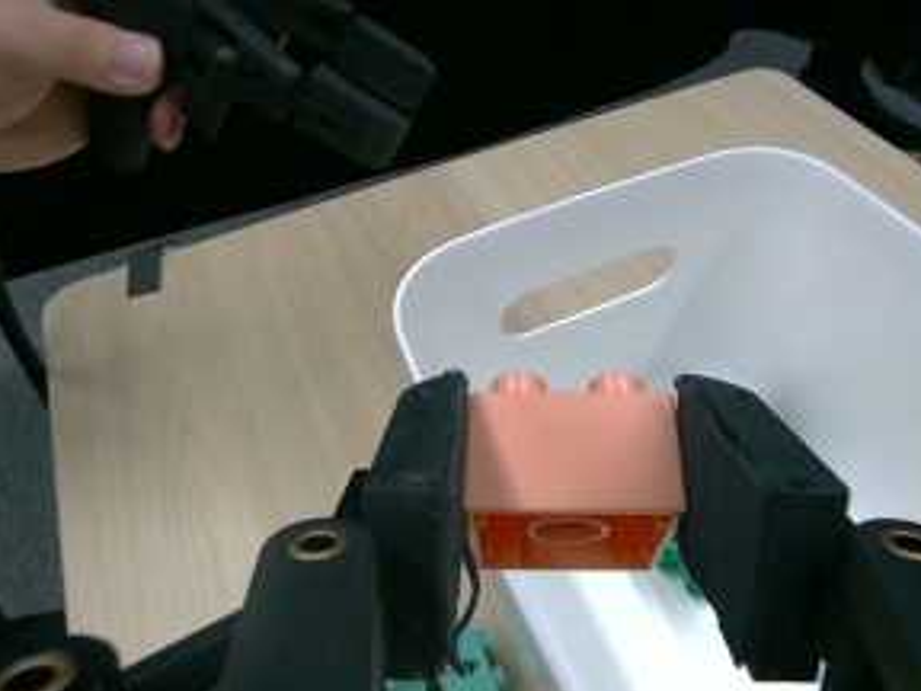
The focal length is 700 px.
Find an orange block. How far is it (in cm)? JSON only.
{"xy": [574, 494], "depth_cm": 9.4}
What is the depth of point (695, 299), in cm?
32.8
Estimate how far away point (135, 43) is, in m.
0.235
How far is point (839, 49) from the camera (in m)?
1.346
